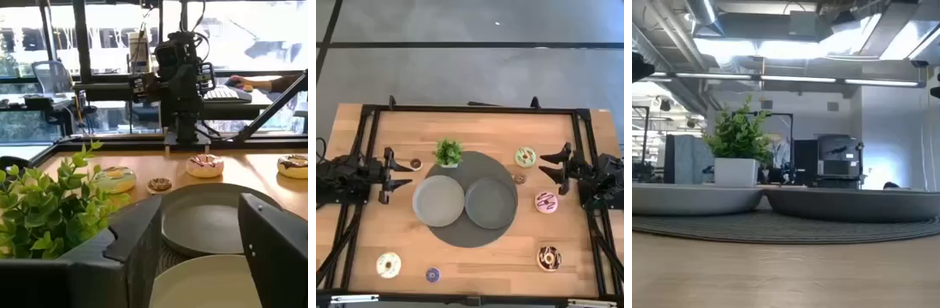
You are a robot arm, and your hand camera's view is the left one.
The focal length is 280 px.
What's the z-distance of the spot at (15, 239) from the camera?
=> Around 22.6 cm.
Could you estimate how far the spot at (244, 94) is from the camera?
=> The camera is 123.7 cm from the spot at (244, 94).
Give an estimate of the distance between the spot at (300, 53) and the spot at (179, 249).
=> roughly 345.9 cm
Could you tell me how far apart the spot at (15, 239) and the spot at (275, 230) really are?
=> approx 21.4 cm
